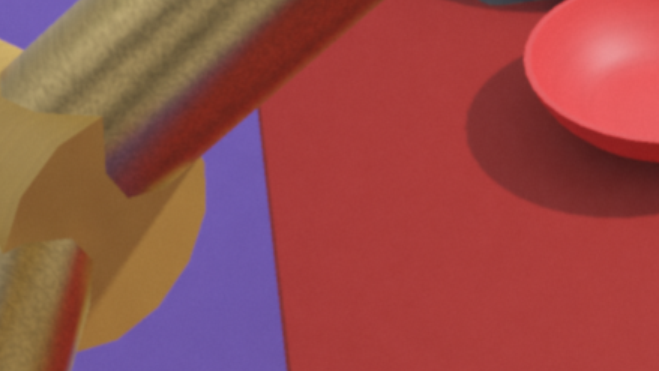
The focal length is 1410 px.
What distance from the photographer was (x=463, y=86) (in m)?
0.70

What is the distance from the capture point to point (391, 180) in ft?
2.13

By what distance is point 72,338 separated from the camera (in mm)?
325

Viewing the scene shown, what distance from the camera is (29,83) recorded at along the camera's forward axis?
0.33 metres

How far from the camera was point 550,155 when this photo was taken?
25.46 inches

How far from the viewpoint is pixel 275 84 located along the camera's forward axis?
1.084 ft

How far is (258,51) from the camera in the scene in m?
0.32

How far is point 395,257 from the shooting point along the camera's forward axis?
0.61 metres
